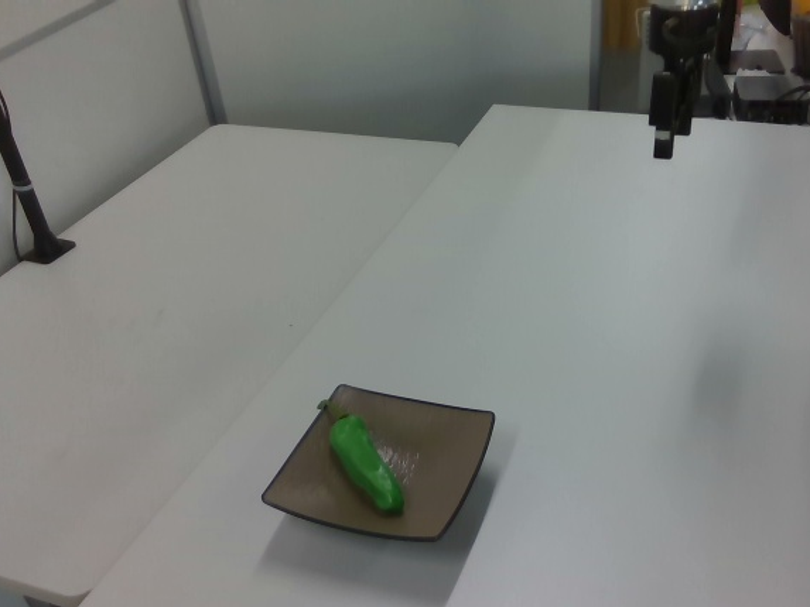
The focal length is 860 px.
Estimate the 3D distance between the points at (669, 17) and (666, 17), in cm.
0.3
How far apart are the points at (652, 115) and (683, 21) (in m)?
0.104
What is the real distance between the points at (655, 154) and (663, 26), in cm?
14.5
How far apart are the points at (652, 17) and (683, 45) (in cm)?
5.1
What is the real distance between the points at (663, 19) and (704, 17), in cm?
4.4
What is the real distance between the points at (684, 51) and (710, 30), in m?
0.036
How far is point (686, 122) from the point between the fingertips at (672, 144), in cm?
4.7
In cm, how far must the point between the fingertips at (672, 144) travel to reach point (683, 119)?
4.8
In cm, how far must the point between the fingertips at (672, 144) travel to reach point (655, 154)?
5.0
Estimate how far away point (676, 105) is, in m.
0.998
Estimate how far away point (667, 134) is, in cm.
100.5
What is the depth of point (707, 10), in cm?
97.9
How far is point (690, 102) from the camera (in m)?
1.075
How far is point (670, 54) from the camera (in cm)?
97.8
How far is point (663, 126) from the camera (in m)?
0.987
